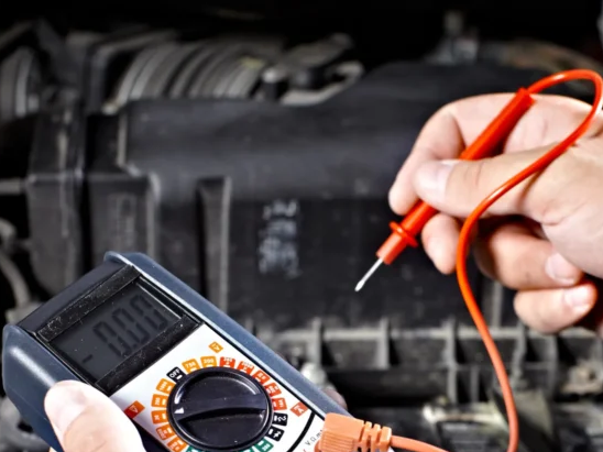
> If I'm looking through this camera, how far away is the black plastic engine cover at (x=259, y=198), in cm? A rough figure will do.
90 cm
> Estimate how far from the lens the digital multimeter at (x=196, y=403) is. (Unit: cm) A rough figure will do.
67 cm
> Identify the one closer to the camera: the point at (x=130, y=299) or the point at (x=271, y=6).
the point at (x=130, y=299)
